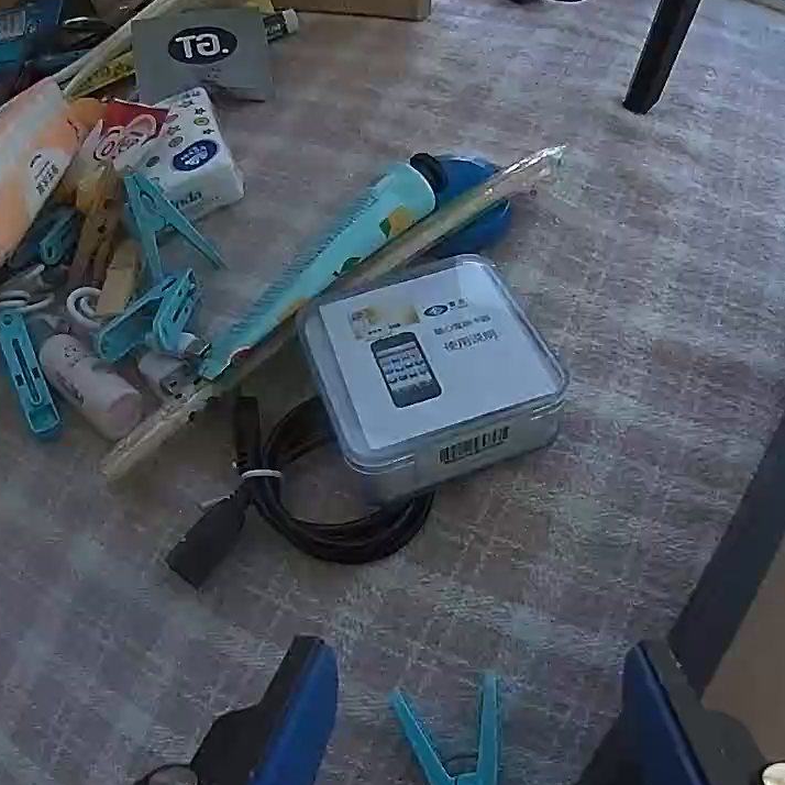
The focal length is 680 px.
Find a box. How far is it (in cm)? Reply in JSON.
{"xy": [435, 380], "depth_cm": 19.3}
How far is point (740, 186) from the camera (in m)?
0.27
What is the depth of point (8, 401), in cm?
23.1
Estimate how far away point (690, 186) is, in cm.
26.9
